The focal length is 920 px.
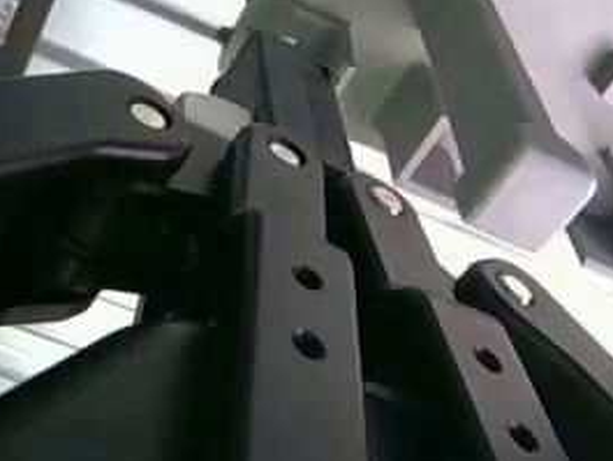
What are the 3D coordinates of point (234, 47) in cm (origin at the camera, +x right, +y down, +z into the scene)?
(-3.0, -7.6, 37.7)

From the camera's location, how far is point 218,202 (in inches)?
4.51

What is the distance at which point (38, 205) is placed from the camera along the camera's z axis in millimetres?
102

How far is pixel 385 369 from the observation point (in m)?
0.11

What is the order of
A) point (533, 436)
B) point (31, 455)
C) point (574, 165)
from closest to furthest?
point (31, 455), point (533, 436), point (574, 165)

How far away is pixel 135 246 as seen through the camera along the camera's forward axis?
0.11m

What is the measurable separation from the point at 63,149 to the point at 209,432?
37mm

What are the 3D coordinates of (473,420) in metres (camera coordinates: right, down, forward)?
(0.015, 0.017, 0.090)

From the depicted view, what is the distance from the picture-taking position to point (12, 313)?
0.10 metres

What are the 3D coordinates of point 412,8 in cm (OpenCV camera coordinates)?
(4.3, -9.0, 36.9)

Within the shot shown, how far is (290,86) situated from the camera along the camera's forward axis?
0.15 m

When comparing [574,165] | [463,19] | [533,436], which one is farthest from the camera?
[463,19]

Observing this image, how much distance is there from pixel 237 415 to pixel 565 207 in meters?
0.20

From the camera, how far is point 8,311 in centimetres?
10.5

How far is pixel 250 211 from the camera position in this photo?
0.10 meters

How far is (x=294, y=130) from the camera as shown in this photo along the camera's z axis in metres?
0.14

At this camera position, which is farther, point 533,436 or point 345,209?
point 345,209

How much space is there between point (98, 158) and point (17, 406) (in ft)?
0.12

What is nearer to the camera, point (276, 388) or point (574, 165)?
point (276, 388)

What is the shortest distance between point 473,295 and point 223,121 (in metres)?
0.04

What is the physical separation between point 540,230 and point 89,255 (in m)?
0.18

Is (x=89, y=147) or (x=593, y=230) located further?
(x=593, y=230)
